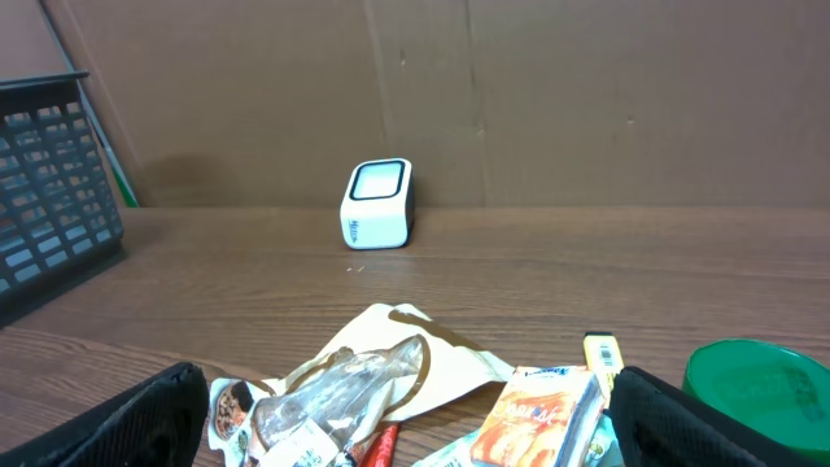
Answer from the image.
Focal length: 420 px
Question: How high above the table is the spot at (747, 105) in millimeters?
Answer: 125

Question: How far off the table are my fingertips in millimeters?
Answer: 185

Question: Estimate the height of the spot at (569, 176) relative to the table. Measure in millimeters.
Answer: 44

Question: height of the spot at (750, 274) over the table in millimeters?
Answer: 0

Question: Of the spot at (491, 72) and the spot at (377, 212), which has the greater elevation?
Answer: spot at (491, 72)

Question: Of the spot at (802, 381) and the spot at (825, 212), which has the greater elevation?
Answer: spot at (802, 381)

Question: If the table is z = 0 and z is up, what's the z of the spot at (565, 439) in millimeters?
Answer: 58

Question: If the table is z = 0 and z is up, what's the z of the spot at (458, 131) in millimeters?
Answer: 116

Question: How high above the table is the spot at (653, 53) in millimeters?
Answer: 193

